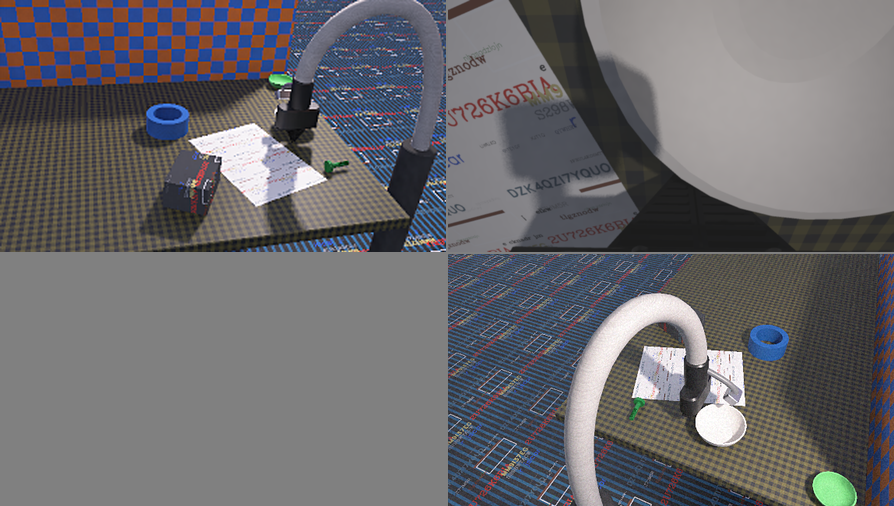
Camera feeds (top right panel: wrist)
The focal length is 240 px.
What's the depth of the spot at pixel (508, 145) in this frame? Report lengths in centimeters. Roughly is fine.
About 11 cm.

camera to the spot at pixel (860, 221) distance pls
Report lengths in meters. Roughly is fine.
0.14 m, roughly.

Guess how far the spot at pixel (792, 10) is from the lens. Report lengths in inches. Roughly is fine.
Estimated at 3 in.

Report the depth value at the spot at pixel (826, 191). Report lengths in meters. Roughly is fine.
It's about 0.07 m away.

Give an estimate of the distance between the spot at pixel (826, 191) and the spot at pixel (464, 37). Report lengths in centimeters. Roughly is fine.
About 13 cm, straight-line.

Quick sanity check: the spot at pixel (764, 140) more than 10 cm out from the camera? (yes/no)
No.

